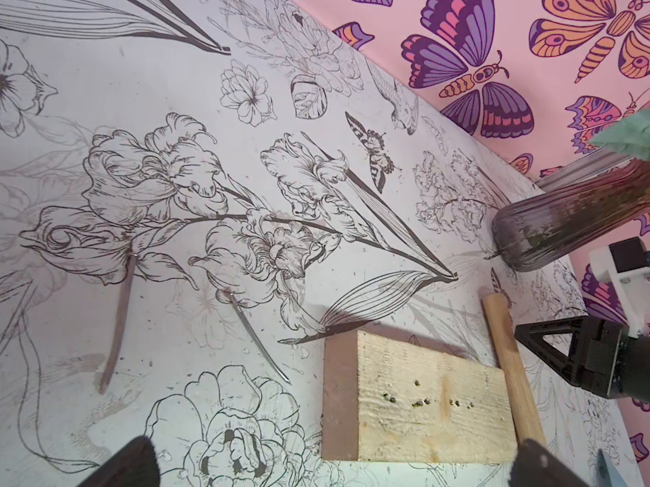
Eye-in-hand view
Question: What advance is still needed to bring the fingertips level with the wooden block @ <384, 375>?
Answer: 5.3 inches

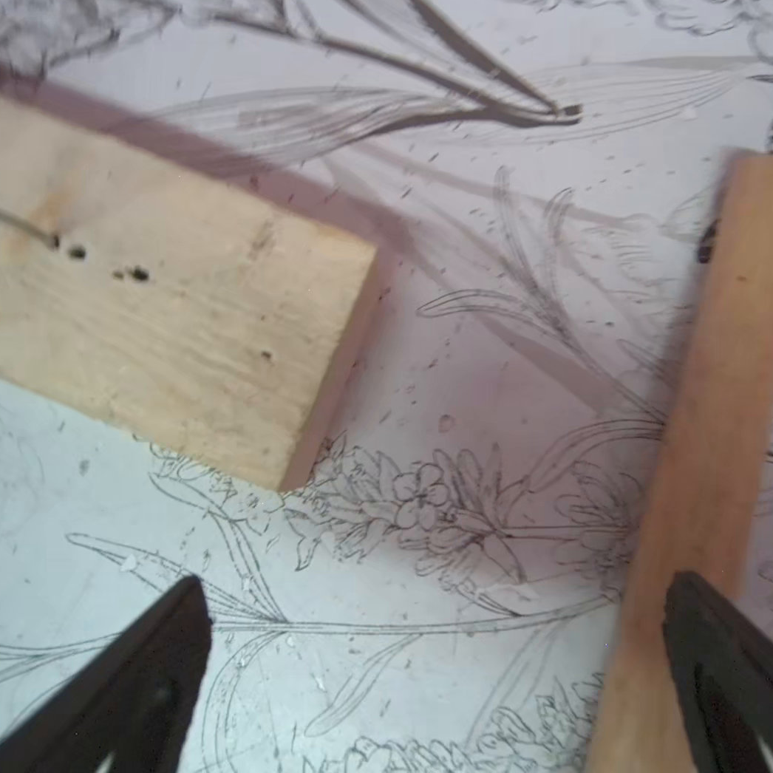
Question: What advance is still needed to bring the fingertips level with the wooden block @ <191, 334>?
Answer: 3.0 inches

